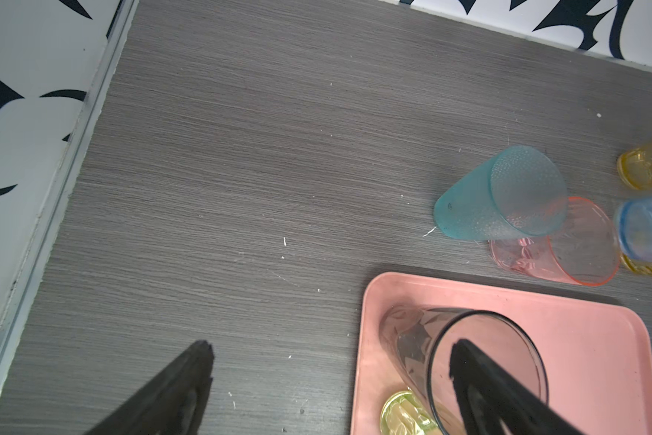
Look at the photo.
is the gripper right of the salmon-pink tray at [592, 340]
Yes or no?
no
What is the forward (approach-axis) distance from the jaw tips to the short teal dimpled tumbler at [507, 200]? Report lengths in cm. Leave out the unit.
13.7
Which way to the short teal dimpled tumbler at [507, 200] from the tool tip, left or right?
right
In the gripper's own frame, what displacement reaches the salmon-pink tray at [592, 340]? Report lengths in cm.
right by 34.3, then down by 19.5, then forward by 15.4
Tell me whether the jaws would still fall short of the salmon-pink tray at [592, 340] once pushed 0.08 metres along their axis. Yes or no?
yes
